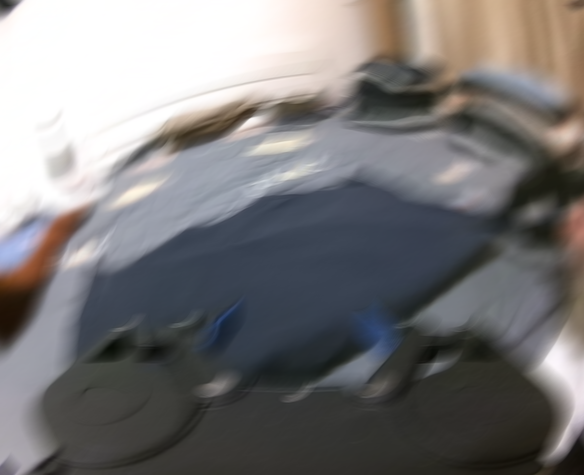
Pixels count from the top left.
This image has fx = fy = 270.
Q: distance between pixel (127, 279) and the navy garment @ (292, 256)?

22.6 cm

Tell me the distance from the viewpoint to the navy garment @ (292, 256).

31.0 cm

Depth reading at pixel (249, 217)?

41.4 cm

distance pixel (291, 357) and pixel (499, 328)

19.0 cm

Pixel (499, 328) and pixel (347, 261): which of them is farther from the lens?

pixel (347, 261)

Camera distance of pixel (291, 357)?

19.3 cm

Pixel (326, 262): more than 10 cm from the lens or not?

yes

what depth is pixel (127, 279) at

31.2 cm

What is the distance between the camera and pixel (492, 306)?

21.3 cm

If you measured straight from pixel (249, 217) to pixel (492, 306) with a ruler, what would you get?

34.6 cm

